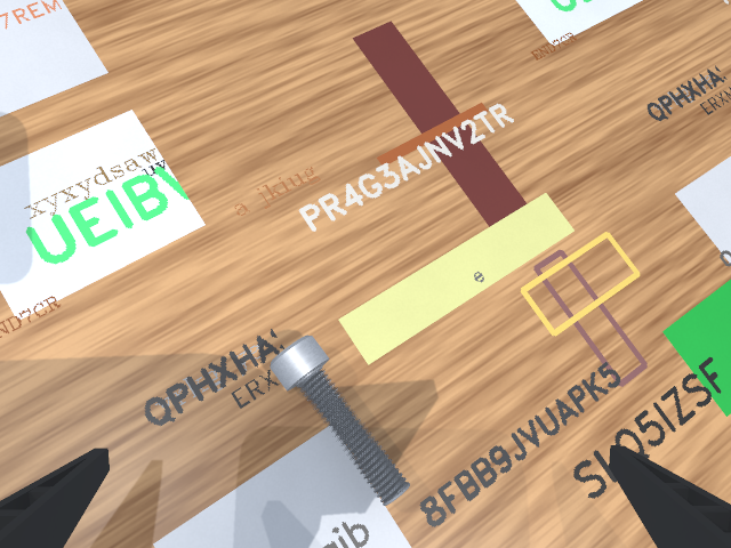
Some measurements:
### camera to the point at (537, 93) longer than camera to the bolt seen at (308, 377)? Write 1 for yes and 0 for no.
1

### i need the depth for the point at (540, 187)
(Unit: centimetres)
24.1 centimetres.

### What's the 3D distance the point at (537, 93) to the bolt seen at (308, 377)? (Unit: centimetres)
14.3 centimetres.

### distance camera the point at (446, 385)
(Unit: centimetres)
21.1 centimetres.

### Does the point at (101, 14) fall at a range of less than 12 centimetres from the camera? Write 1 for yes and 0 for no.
0

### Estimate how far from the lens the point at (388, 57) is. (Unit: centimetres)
24.7 centimetres.

